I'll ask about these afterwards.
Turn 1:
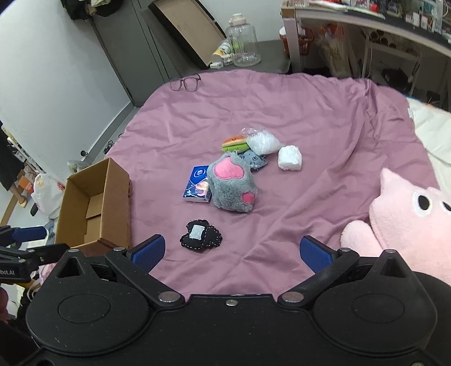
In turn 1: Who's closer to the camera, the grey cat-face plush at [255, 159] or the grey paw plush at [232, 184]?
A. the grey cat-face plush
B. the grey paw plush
B
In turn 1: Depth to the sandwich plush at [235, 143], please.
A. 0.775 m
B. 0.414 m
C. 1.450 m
B
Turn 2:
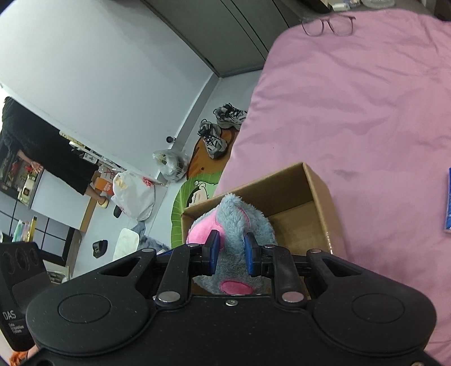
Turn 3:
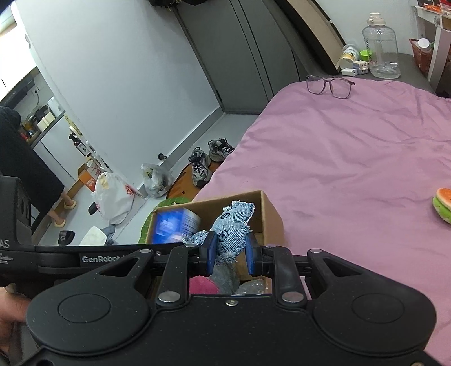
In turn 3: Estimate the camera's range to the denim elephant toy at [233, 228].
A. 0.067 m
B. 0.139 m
B
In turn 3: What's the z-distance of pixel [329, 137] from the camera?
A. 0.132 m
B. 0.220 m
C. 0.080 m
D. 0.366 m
D
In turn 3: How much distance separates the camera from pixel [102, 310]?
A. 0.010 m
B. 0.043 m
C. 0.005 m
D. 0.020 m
B
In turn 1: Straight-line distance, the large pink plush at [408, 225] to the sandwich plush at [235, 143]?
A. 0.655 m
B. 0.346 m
B
